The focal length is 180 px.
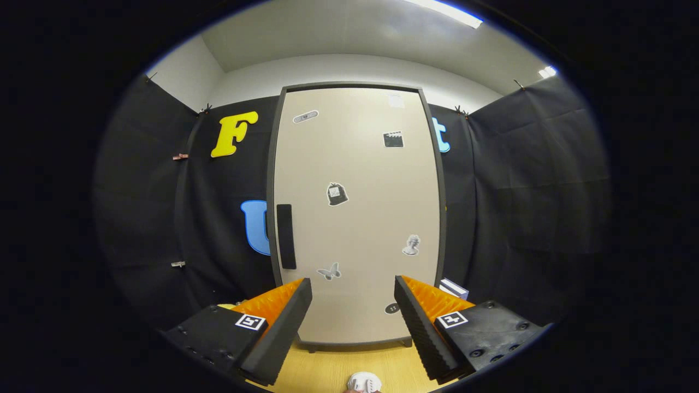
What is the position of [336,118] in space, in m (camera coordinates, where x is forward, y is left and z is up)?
(0.355, 0.039, 0.217)

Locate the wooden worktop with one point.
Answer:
[328, 371]

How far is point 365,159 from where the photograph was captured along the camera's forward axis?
0.353 m

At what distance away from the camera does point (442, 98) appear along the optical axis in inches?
36.51

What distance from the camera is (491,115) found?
2.304 ft

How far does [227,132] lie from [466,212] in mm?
1428

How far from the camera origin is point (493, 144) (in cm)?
74.4

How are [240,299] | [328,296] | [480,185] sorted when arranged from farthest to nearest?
[480,185]
[240,299]
[328,296]

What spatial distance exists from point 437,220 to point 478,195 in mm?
754

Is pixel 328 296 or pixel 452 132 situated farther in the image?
pixel 452 132

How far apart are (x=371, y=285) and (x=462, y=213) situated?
0.790 m

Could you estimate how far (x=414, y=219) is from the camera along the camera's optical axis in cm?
35.4

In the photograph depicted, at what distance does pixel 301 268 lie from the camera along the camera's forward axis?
34.2 centimetres

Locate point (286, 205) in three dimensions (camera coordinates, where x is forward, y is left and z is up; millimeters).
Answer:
(342, 135, -4)

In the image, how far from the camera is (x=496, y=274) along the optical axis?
67.4cm

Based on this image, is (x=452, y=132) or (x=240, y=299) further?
(x=452, y=132)

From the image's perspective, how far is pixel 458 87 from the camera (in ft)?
3.114

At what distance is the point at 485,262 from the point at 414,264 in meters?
0.779
